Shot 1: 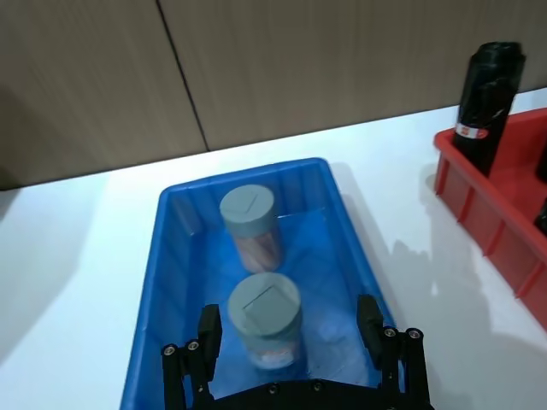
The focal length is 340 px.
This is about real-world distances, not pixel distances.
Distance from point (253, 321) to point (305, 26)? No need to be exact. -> 14 inches
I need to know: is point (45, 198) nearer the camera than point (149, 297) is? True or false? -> false
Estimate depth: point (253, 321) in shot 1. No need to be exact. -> 8 inches
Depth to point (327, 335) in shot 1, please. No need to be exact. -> 11 inches
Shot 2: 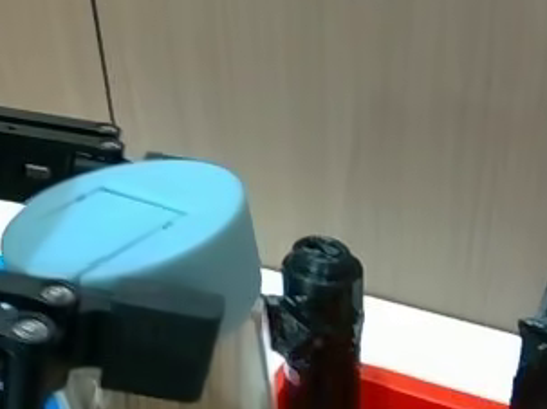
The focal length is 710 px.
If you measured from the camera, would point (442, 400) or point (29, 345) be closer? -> point (29, 345)
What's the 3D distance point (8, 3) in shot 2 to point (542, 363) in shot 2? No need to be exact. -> 22 inches
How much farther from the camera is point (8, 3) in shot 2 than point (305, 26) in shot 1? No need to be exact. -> 9 inches
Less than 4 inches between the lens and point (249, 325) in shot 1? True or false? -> false
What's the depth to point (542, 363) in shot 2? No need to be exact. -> 12 inches
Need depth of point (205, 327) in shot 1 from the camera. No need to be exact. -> 7 inches
